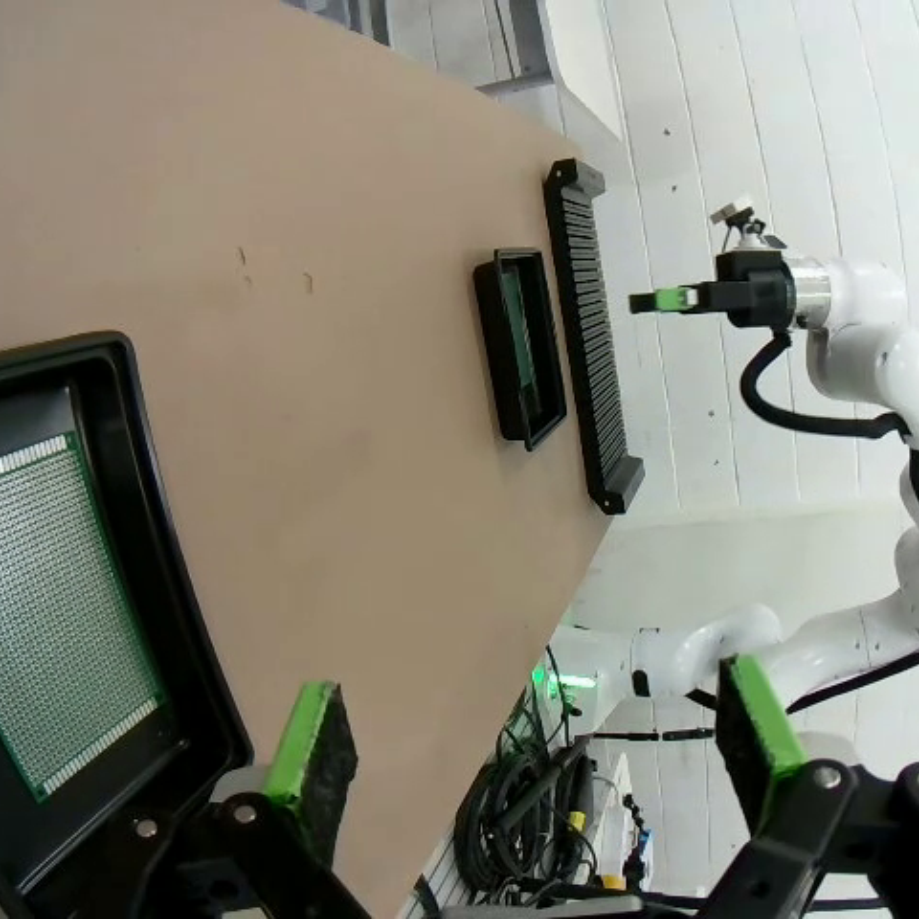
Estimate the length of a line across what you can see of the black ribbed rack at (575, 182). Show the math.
True size ~ 47.6 cm
Edges: (570, 159), (618, 513)
Size in the image = sqrt((618 - 570)**2 + (513 - 159)**2) = 357 px
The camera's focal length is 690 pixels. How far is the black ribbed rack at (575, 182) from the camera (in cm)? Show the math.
Depth = focal length * true size / size in the image = 690 * 47.6 / 357 = 92.0 cm
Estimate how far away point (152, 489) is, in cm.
23.1
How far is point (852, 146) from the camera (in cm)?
175.5
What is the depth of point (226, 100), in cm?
30.1
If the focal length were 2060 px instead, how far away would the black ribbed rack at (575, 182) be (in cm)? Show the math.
Depth = focal length * true size / size in the image = 2060 * 47.6 / 357 = 274.7 cm
